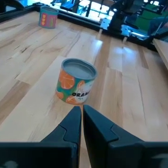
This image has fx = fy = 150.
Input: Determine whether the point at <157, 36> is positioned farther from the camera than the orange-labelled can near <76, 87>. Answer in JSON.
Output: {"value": true}
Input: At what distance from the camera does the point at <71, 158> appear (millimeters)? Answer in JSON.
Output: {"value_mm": 36}
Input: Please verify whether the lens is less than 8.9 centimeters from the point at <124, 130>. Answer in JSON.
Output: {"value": true}
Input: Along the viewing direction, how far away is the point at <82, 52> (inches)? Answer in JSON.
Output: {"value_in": 18.2}
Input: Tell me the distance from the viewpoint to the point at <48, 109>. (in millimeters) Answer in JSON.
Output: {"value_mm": 251}
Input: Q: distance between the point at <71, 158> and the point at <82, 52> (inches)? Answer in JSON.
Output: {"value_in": 17.4}
